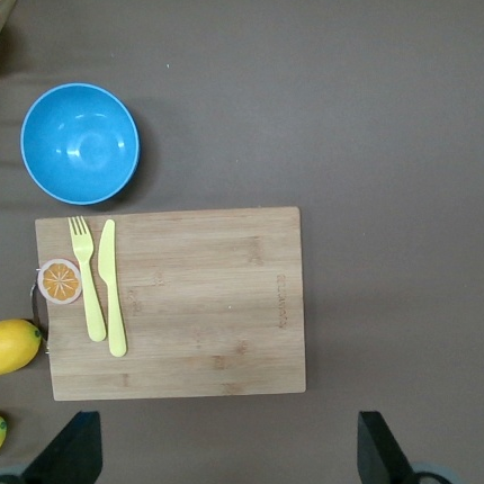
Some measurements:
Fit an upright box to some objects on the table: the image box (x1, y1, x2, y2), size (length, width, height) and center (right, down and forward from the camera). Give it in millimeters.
- blue bowl: [20, 83, 140, 205], [132, 126, 49], [-187, -115, 531] mm

